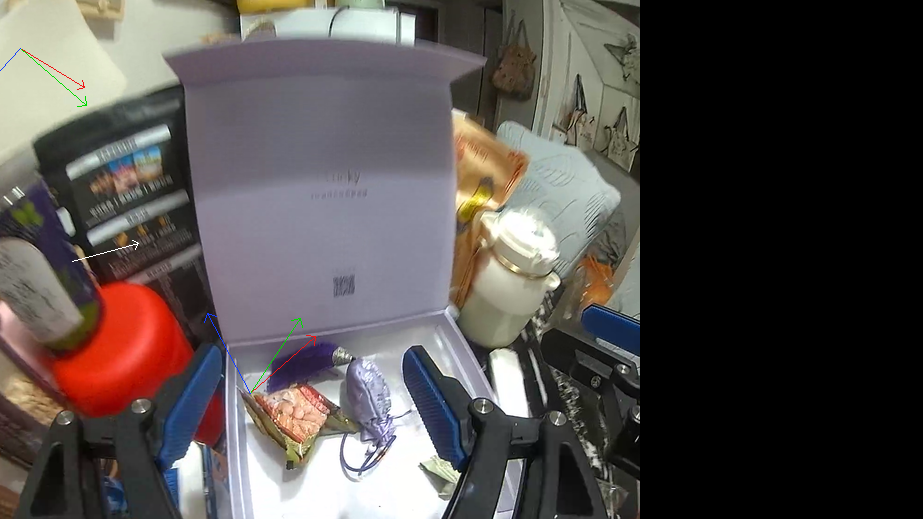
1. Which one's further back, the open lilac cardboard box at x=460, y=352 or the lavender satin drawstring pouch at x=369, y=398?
the open lilac cardboard box
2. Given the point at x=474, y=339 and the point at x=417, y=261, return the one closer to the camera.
the point at x=417, y=261
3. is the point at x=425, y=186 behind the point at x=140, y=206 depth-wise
yes
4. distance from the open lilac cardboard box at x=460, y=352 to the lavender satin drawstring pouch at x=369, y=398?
10.7 centimeters
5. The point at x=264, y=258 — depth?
22.4 centimeters
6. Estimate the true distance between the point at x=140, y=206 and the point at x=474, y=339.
35.9 centimeters
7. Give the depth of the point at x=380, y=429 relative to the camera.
20.8 centimeters
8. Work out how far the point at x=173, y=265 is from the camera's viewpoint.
21.3 centimeters
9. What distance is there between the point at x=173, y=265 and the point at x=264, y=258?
7.7 centimeters
